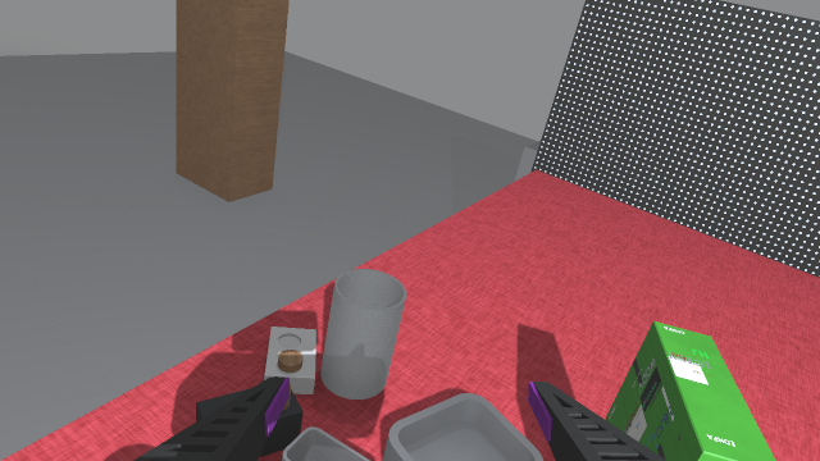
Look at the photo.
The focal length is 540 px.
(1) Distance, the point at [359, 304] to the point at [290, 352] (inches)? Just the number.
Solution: 3.4
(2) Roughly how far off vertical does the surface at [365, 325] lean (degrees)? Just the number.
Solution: 0
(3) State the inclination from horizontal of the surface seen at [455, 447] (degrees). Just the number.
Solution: 0
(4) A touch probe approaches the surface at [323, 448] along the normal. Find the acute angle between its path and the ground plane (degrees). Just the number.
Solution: 0
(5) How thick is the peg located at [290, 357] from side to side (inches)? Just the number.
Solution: 1.0
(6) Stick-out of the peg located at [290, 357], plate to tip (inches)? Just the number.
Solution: 0.4
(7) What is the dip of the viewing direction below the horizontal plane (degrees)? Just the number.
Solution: 26
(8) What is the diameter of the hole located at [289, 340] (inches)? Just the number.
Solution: 1.0
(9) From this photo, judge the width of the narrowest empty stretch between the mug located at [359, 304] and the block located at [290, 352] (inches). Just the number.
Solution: 0.3
